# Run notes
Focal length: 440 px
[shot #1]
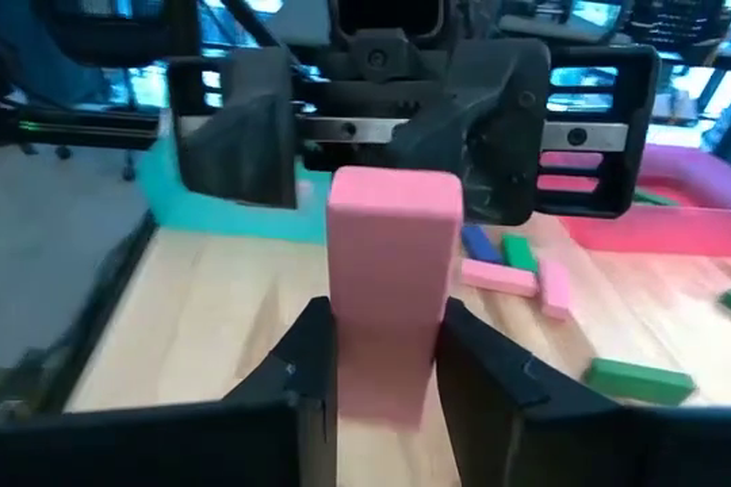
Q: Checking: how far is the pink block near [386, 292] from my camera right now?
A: 89 millimetres
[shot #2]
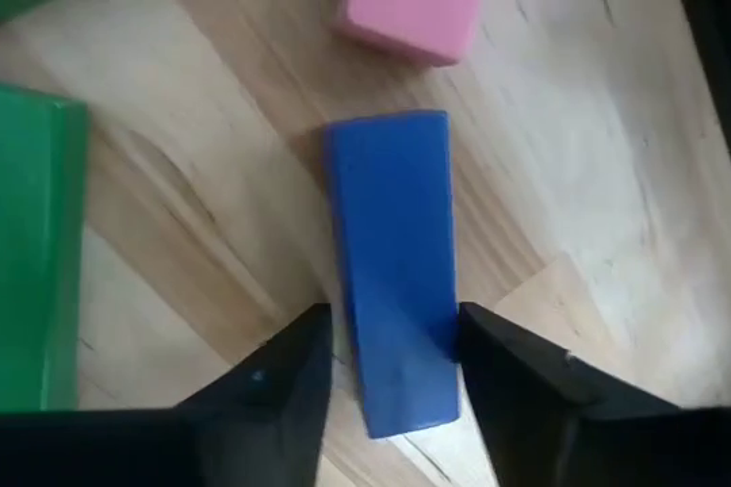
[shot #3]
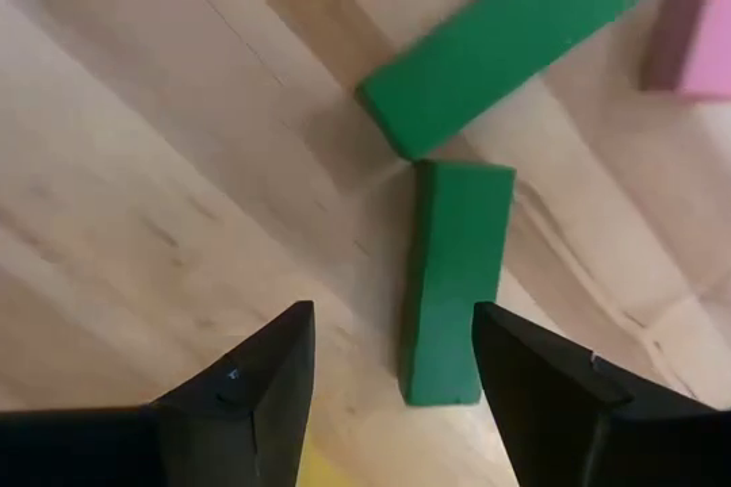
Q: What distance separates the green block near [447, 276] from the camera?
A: 136 millimetres
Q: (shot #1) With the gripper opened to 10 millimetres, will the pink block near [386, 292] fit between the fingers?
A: no
